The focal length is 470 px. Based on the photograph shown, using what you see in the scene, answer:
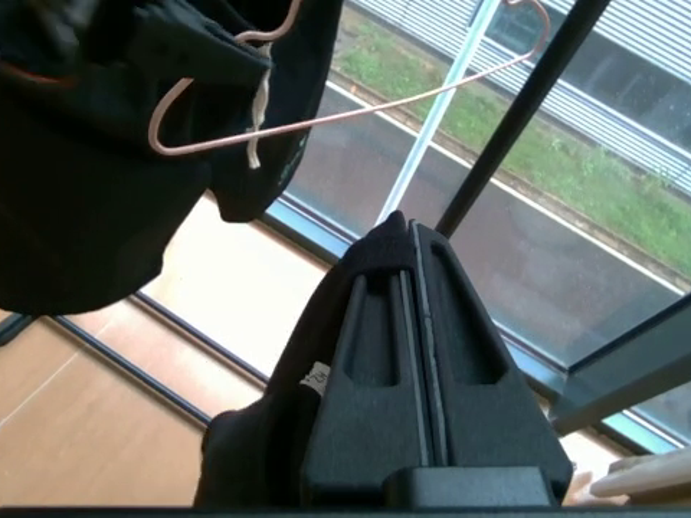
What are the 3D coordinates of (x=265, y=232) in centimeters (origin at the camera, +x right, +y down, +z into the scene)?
(-23.9, -7.9, 140.0)

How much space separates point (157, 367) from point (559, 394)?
1.102 metres

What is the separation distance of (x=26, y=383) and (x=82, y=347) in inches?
4.96

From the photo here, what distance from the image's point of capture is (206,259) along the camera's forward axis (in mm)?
1295

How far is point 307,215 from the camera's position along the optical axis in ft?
4.765

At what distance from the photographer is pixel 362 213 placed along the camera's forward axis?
147.3cm

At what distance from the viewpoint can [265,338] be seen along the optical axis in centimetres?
121.0

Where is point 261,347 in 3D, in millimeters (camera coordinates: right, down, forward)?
(-215, 226, 1195)

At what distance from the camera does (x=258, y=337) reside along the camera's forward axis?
1207 mm

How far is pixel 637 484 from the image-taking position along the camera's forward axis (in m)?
1.122

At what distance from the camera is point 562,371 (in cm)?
136.8

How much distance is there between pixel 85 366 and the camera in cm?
107.8

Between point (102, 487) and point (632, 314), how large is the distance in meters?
1.266

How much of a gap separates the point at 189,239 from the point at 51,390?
49.1 centimetres

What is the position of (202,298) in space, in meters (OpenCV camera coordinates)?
(-0.374, 0.104, 1.229)

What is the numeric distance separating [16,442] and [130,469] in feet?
0.753

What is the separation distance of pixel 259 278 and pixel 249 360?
24.0 cm

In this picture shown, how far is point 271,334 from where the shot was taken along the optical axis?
122.1cm
